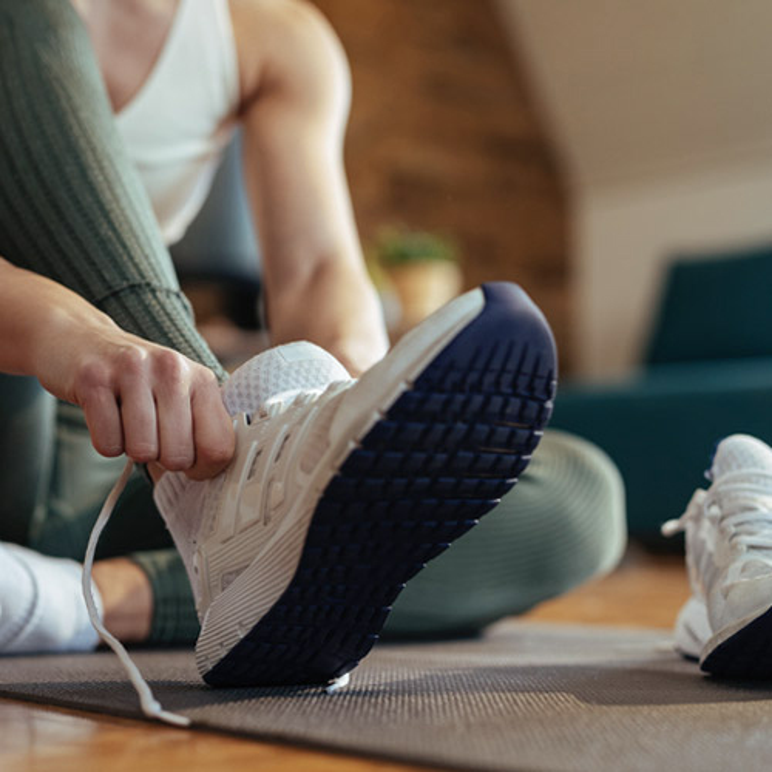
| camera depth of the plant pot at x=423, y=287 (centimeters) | 305 |
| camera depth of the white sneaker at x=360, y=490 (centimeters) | 82 |
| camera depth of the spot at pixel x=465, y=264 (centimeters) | 393 |
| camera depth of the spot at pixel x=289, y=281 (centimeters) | 132 |
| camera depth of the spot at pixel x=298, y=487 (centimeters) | 85 |
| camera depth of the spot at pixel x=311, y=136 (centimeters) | 140 |
